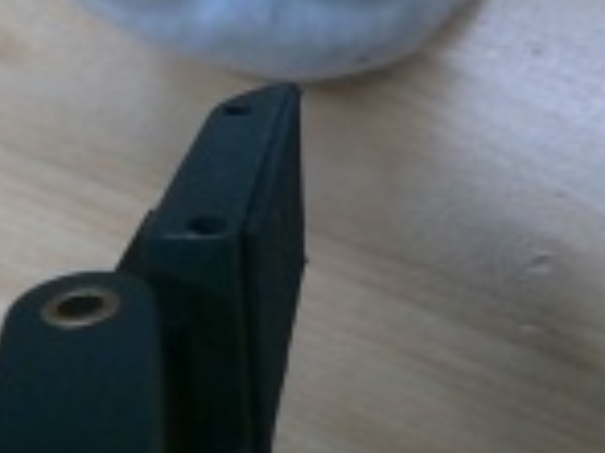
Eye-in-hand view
So how far away from us is the point at column 67, row 175 in this picture?
Answer:
13.5 cm
So how far away from us is the point at column 401, row 450 in this picture?
Answer:
12.0 cm
So how far away from us is the point at column 479, row 207 in this picture?
Answer:
12.6 cm
